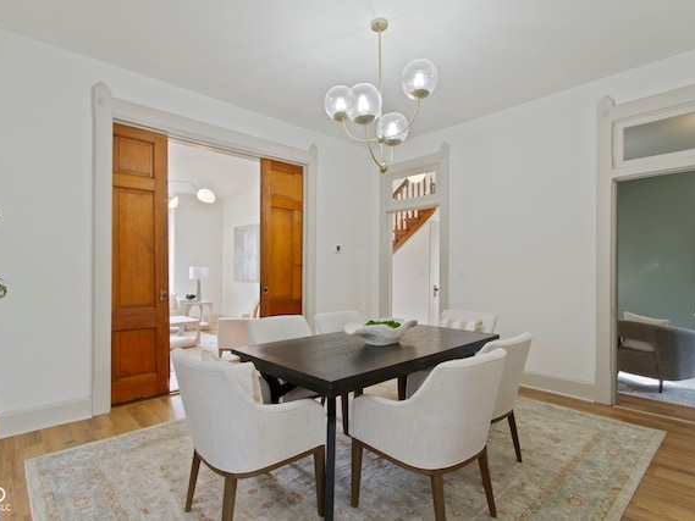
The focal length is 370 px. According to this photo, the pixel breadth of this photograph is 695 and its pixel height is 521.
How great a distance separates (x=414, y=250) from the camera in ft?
22.3

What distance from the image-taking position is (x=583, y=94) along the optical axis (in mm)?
3501

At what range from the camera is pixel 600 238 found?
3.38m

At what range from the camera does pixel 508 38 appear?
2775 mm

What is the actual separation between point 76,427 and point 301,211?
10.1 ft

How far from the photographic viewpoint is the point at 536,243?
150 inches

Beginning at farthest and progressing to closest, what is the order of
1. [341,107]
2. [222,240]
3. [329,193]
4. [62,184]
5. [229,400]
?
[222,240] > [329,193] > [62,184] > [341,107] > [229,400]

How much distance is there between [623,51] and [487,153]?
1451 millimetres

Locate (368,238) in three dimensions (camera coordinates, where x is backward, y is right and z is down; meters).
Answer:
(-5.43, 0.31, -0.33)

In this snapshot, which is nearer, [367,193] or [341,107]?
[341,107]

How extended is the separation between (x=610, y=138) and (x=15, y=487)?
197 inches

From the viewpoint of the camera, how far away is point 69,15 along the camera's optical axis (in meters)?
2.52

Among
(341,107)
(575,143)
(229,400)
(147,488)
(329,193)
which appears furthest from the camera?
(329,193)

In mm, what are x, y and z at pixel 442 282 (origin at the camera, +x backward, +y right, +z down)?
(-4549, 1177, 270)

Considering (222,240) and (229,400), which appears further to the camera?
(222,240)

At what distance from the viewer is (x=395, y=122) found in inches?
107

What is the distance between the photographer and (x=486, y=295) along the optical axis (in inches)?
164

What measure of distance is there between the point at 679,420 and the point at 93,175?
5.26 metres

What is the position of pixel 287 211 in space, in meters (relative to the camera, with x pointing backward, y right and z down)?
(-4.59, -0.75, -0.61)

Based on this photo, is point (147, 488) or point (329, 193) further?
point (329, 193)

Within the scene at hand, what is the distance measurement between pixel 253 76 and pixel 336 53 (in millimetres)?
866

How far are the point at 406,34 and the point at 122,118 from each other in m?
2.49

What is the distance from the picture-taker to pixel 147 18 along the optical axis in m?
2.56
